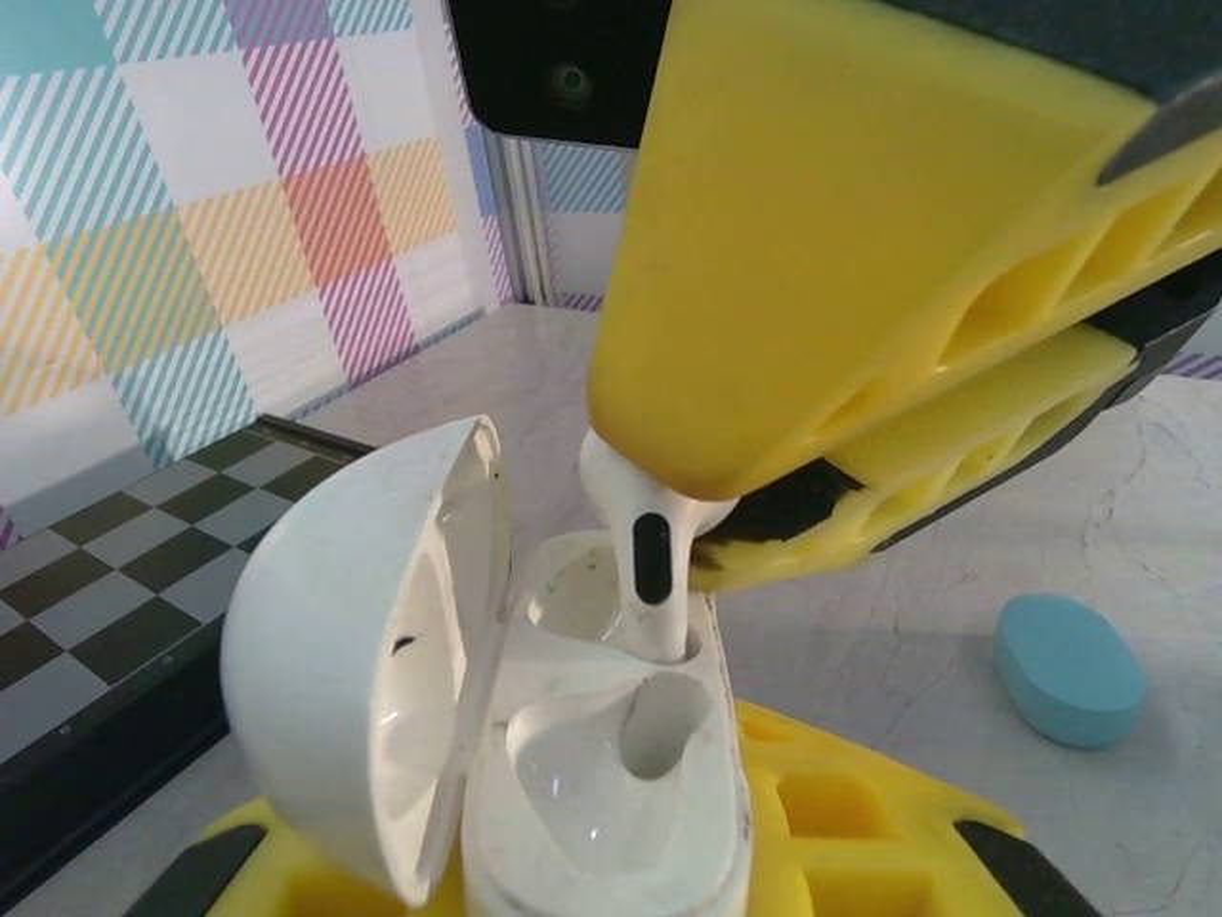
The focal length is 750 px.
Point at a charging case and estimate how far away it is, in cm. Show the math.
Position in the image: (611, 767)
Edge pixels: (222, 666), (724, 666)
Apparent span = 724 − 222 = 502 px
Actual span ≈ 4.0 cm
Depth = focal length × actual span / apparent span = 750 × 4.0 / 502 = 6.0 cm
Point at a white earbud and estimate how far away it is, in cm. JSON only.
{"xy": [652, 558], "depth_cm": 6.2}
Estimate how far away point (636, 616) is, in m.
0.064
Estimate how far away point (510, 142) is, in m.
0.738
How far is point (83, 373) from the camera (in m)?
0.482
